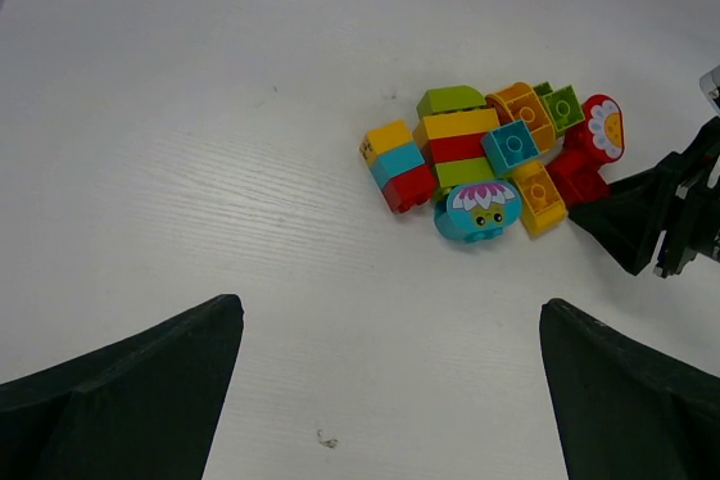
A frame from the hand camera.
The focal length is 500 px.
State the lateral offset of the lime green brick located at (443,100) with respect to the gripper tips. -> right by 0.033 metres
how far r the fingers from the yellow brick located at (386,139) -> 0.241 metres
The lime green brick located at (443,100): how far in front of the fingers, along the direction the hand points? -> 0.252 metres
